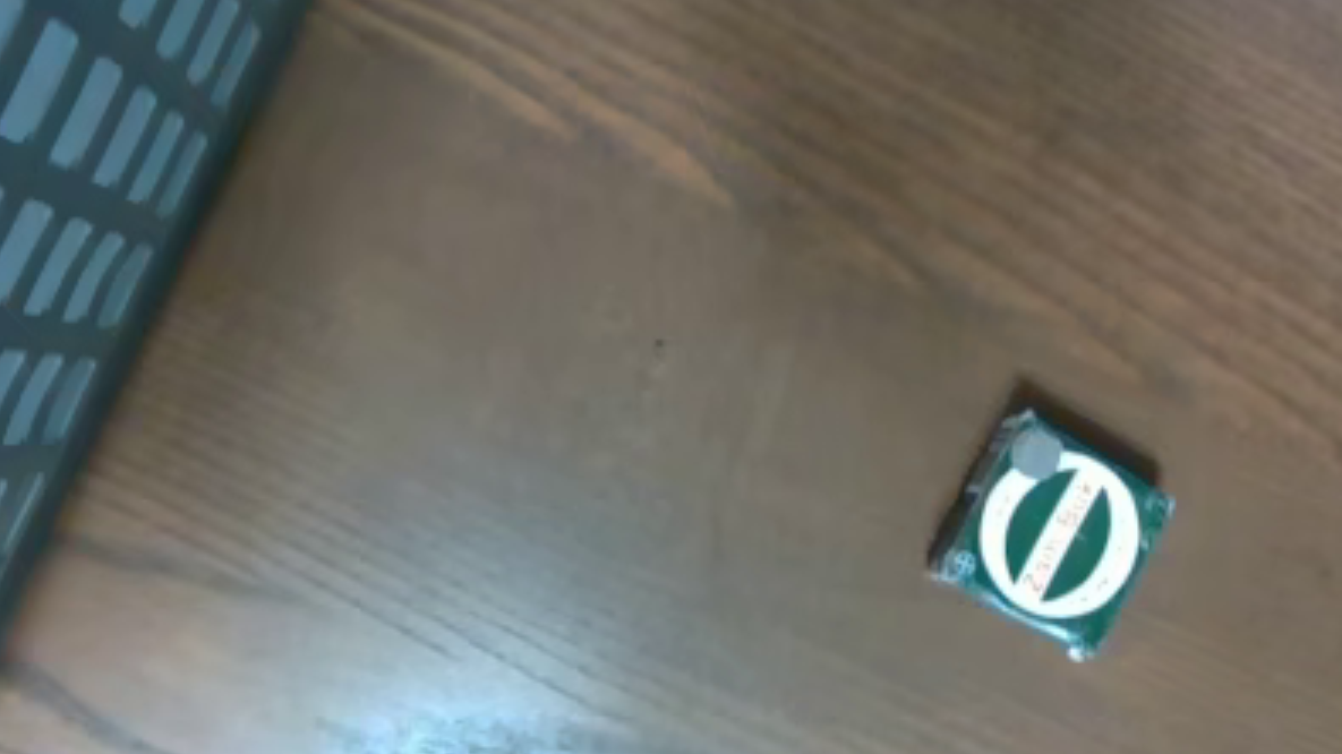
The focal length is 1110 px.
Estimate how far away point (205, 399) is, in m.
0.368
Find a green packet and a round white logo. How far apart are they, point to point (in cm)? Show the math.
Green packet: at (1054, 524), depth ≈ 37.7 cm
Round white logo: at (1024, 589), depth ≈ 37.6 cm
Gap in the image plane ≈ 2.4 cm
Depth gap = 37.7 - 37.6 = 0.1 cm
Distance = √(gap in the image plane² + depth gap²) = √(2.4² + 0.1²) = 2.4 cm
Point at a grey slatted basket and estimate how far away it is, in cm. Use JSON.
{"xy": [5, 15], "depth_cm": 21.0}
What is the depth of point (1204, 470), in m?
0.409
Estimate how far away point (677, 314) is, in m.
0.387
